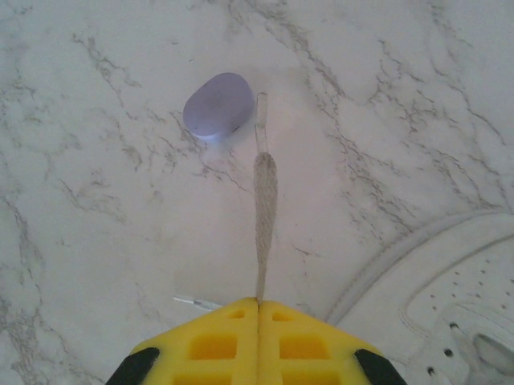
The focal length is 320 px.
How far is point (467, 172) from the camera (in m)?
0.229
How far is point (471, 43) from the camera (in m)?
0.240
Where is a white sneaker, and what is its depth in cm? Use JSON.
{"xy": [436, 310], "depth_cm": 17.2}
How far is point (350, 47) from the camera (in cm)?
25.8
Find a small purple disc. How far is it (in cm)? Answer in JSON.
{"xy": [220, 106], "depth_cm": 24.3}
